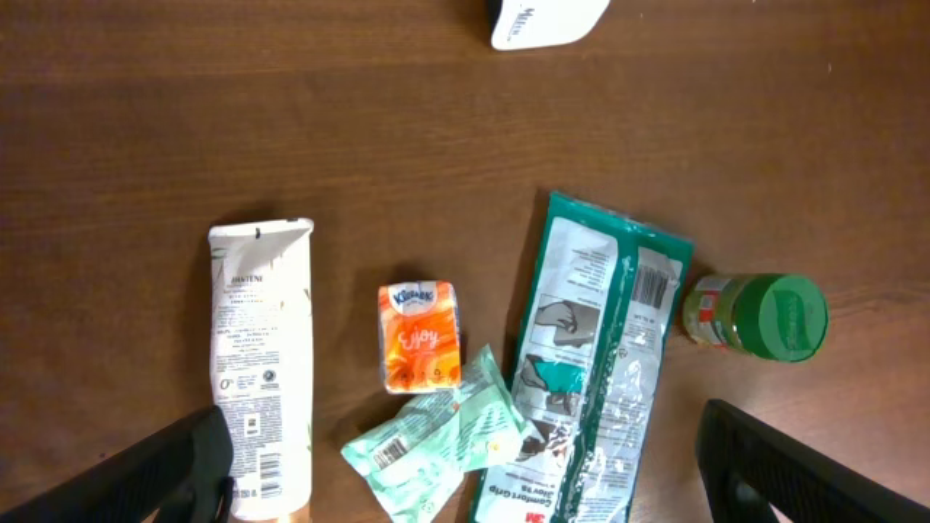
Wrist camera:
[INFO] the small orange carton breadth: 54 mm
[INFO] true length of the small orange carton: 75 mm
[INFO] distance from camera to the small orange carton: 334 mm
